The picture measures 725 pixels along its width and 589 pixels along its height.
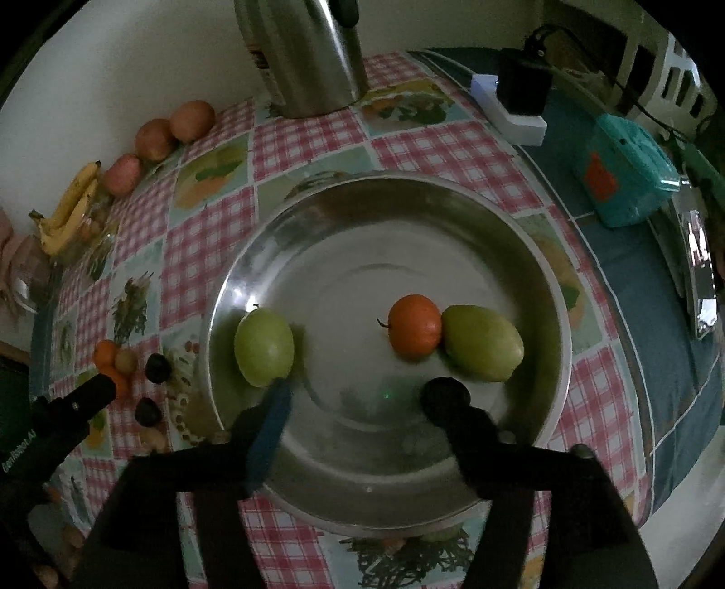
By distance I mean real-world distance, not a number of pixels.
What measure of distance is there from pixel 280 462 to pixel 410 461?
83 mm

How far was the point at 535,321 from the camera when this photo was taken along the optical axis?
15.0cm

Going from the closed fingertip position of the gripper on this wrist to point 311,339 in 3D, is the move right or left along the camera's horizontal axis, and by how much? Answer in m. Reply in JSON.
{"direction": "left", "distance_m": 0.035}

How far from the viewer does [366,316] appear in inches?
7.43

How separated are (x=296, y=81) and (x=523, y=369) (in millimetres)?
350

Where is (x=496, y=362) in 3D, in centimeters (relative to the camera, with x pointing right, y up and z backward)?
(7.2, -2.7, -13.5)

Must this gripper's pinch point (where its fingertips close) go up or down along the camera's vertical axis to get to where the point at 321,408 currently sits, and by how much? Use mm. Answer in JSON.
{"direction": "down", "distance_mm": 27}

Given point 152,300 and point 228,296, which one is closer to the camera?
point 228,296

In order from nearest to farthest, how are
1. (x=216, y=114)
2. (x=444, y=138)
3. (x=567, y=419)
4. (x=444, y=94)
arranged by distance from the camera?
(x=567, y=419) → (x=444, y=138) → (x=444, y=94) → (x=216, y=114)

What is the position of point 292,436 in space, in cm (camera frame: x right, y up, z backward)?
(-4.6, -8.4, -17.0)

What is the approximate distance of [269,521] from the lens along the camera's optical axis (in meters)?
0.153

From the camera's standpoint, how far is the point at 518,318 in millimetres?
162

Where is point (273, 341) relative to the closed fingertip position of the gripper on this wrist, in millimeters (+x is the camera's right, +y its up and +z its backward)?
(-54, 19, -32)

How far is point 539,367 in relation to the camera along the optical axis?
0.462 ft

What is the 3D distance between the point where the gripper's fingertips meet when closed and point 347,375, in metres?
0.051

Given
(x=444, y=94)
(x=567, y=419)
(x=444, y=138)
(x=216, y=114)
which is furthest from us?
(x=216, y=114)

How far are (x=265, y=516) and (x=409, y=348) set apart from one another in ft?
0.533

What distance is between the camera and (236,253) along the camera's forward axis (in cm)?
18.4

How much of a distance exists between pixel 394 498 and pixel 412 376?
0.079 metres

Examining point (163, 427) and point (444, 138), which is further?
point (444, 138)

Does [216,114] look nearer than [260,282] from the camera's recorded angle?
No

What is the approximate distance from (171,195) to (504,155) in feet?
1.285

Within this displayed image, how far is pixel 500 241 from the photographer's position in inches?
6.47

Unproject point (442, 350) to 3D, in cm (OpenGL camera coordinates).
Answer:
(5.2, -2.5, -17.2)

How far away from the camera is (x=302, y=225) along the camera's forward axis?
0.199 m

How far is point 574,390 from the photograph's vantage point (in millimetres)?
146

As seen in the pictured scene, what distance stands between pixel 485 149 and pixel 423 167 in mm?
70
